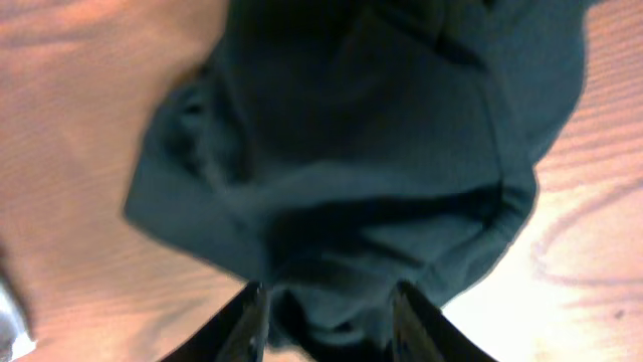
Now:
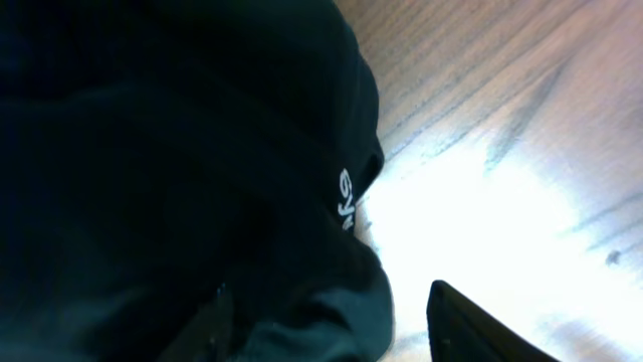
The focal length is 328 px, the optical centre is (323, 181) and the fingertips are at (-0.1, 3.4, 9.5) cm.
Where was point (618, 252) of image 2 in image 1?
[622, 313]
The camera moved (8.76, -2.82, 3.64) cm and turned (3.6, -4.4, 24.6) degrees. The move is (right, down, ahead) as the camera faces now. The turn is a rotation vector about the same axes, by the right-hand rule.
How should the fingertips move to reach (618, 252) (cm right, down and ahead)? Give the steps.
Match in image 1: (622, 313)
Lens distortion: small
Without the rotation = (622, 313) rotated by (-3.6, 4.4, -24.6) degrees = (713, 191)
Shift in x = 713 − 618 = 95 px
Pixels from centre = 713 − 323 = 390 px
Depth = (focal length × move right − pixels from centre × move ahead) ÷ shift = (328 × 8.76 − 390 × 3.64) ÷ 95 = (2873.28 − 1419.6) ÷ 95 = 1453.68 ÷ 95 = 15.3 cm
Right of the camera ≈ 14.0 cm
Down from the camera ≈ 3.4 cm
From the fingertips = (right, down, depth) − fingertips = (14.0, 3.4, 15.3) − (-0.1, 3.4, 9.5) = (14.1, 0.0, 5.8) cm
Between the fingers? no
